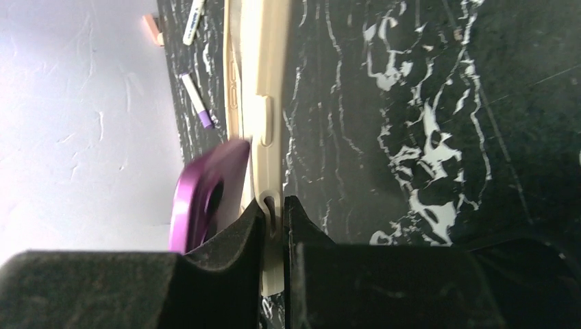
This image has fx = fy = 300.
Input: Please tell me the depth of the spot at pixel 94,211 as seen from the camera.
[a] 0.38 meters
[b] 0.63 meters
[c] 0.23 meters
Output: [b] 0.63 meters
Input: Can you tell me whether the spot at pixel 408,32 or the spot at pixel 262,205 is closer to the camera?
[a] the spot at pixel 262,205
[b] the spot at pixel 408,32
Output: [a] the spot at pixel 262,205
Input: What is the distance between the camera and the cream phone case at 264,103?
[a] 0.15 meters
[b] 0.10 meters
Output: [b] 0.10 meters
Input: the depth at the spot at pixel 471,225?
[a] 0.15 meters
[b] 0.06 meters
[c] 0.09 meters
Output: [a] 0.15 meters
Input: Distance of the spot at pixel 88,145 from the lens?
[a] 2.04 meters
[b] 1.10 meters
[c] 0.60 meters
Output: [c] 0.60 meters
